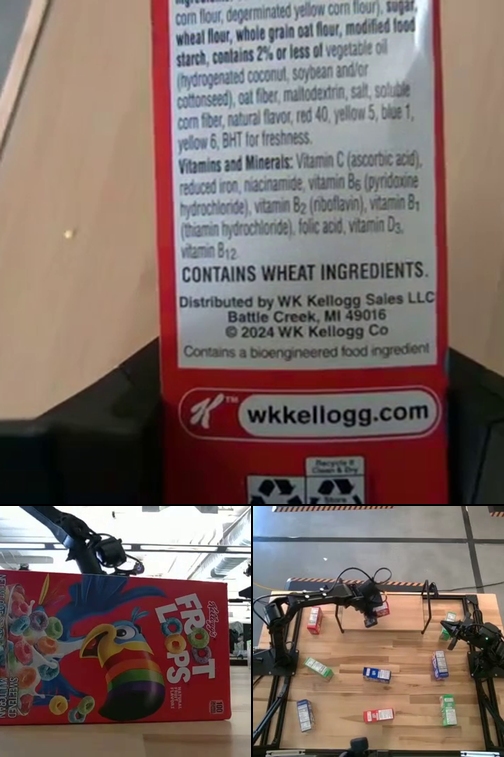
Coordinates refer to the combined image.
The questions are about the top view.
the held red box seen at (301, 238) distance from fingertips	49 millimeters
